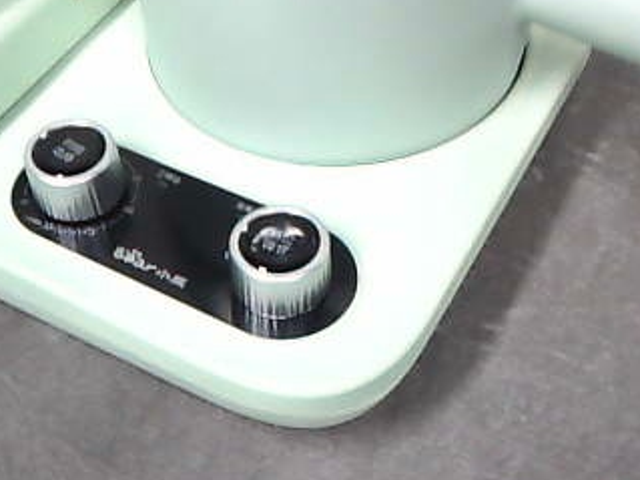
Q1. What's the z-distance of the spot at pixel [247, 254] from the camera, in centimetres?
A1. It's about 29.0 cm away.

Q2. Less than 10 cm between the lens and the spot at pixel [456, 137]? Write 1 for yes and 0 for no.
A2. 0

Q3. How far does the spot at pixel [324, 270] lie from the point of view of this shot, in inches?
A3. Its depth is about 11.5 in.

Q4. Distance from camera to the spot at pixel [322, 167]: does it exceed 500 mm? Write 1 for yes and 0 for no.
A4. 0

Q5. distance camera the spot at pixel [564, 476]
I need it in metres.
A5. Depth: 0.323 m.

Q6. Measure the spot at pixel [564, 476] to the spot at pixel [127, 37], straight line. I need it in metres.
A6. Around 0.246 m, point to point.

